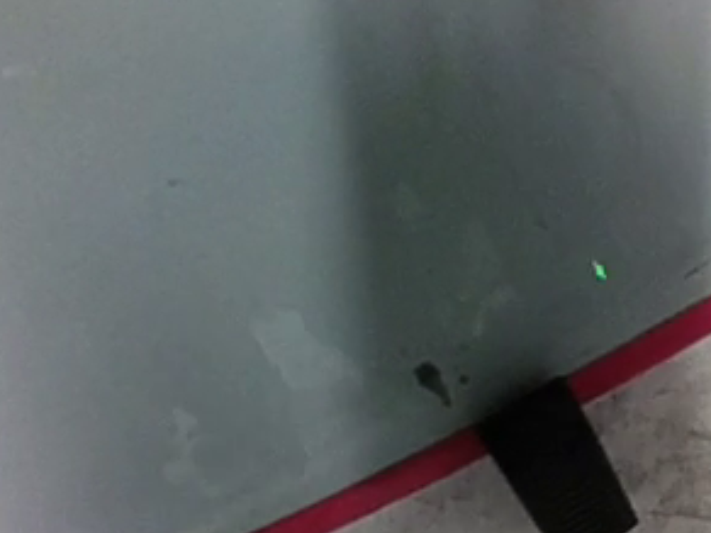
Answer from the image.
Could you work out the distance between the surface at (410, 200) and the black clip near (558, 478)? Roughly 5.0 cm in a straight line.
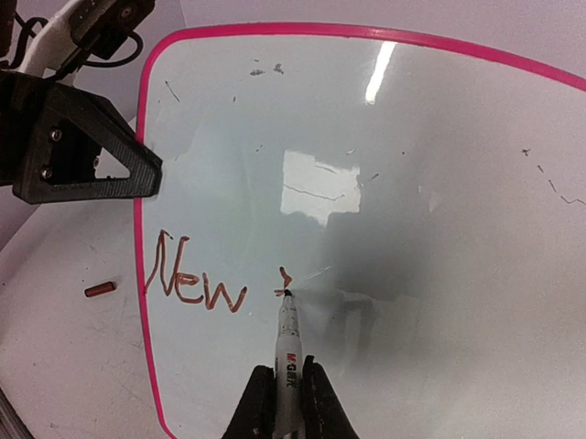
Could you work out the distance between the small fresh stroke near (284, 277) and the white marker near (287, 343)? Roughly 4.0 cm in a straight line.
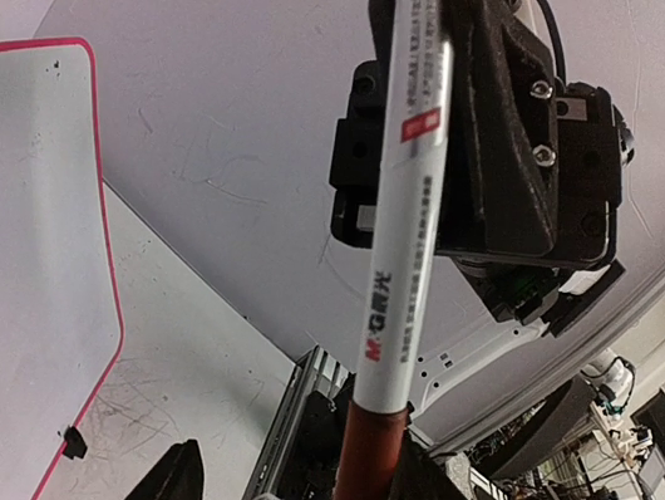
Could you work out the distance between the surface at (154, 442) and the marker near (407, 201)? Roughly 41.4 cm in a straight line.
